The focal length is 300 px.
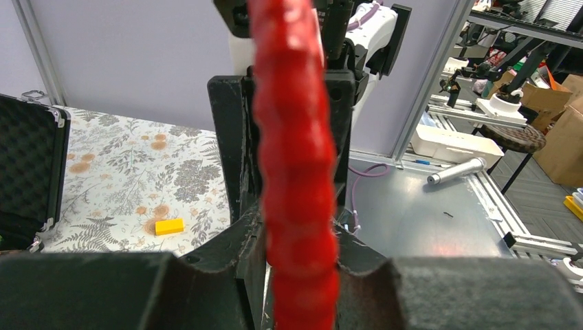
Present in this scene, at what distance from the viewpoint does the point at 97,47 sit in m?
0.785

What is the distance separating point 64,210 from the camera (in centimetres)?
57.3

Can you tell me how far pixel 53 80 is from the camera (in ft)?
2.728

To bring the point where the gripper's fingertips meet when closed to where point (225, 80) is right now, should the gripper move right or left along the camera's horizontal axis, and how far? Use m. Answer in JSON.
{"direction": "left", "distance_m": 0.037}

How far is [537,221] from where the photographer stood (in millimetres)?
2099

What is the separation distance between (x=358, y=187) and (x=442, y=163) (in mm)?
342

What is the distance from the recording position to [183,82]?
82.7cm

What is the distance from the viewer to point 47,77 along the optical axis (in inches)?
32.38

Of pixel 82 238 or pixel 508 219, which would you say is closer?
pixel 82 238

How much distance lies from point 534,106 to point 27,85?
3969 millimetres

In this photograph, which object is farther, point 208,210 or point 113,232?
point 208,210

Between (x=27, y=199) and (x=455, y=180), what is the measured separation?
39.02 inches

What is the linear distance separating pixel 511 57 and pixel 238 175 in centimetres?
133.5

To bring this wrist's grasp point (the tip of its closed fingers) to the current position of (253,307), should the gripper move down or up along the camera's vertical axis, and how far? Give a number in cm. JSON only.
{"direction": "down", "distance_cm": 2.3}

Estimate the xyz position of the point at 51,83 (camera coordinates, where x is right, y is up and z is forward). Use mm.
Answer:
(-687, 241, 833)

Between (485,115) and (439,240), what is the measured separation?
847 mm

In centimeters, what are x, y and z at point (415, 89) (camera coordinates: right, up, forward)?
(32.4, 20.9, 77.8)

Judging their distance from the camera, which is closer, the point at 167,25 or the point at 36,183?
the point at 36,183

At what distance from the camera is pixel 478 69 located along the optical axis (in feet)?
3.773

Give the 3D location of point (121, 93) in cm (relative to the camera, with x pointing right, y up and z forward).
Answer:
(-50.4, 22.0, 86.1)

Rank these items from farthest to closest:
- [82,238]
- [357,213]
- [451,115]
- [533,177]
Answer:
1. [533,177]
2. [451,115]
3. [357,213]
4. [82,238]

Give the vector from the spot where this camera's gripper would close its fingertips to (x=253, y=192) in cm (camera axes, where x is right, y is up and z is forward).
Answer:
(-2.2, 0.4, 3.3)

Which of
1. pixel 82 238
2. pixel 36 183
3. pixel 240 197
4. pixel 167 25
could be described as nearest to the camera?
pixel 240 197

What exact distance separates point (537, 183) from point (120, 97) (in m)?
3.101

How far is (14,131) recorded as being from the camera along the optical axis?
0.473 m

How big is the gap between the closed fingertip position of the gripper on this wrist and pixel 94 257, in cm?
11.7

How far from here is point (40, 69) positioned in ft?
2.643
